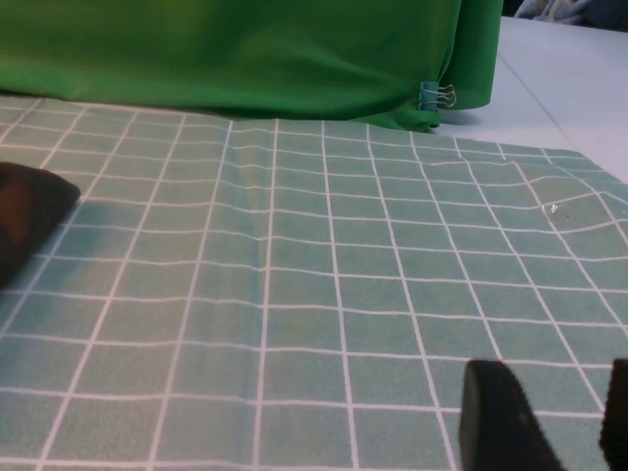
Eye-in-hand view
Question: Tell me the distance from the viewpoint to point <196, 296>. Report lengths in centimeters. Answer in JSON.
Answer: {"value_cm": 39.6}

Question: Distance of point <288, 348> from the lens? Report lengths in centimeters. Answer in JSON.
Answer: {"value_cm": 36.4}

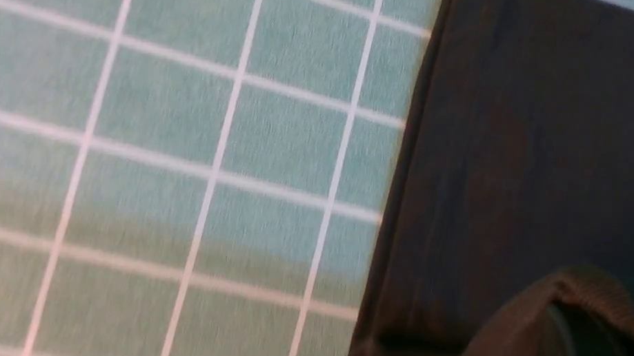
Question: Tell me the distance from the viewpoint to point <15, 52>. Report lengths in centimeters. Answer in JSON.
Answer: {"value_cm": 23.6}

Question: Distance of point <457, 156> from the lens? Report lengths in centimeters. Answer in JSON.
Answer: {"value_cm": 25.6}

